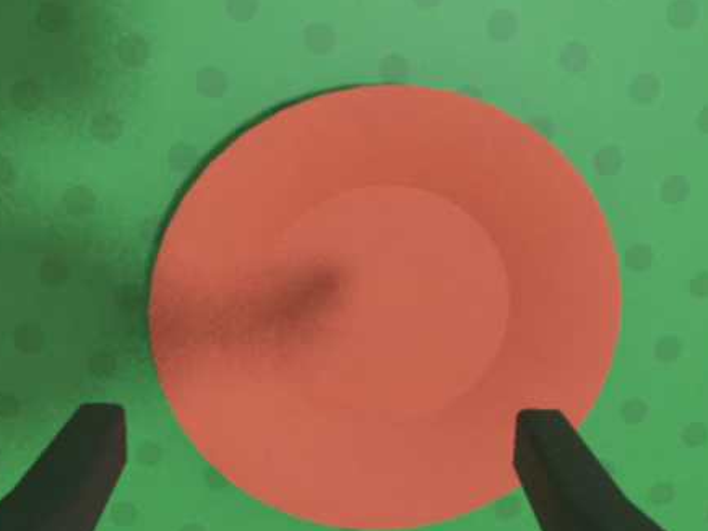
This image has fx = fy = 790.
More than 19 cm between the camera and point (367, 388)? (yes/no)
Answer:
yes
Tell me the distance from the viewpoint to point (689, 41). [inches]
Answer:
about 10 in
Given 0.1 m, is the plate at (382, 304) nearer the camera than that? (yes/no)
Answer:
no
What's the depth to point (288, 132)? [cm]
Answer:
about 23 cm
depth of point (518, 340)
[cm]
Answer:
about 27 cm
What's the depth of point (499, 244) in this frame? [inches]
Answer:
about 10 in
